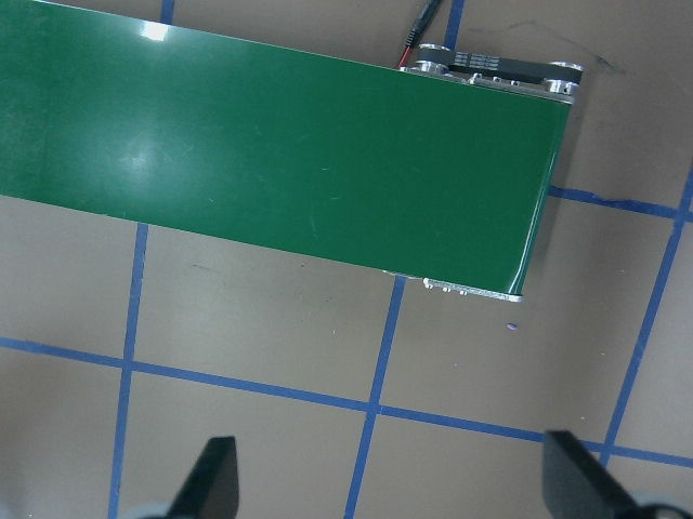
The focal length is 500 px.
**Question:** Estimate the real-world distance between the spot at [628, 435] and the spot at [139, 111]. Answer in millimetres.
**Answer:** 538

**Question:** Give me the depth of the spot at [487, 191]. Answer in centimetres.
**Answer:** 38.3

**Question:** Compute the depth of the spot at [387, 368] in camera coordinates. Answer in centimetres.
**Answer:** 48.8

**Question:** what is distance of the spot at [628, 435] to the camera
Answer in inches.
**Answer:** 19.7

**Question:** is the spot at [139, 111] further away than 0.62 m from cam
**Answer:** No

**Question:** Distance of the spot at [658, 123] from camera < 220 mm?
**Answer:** No

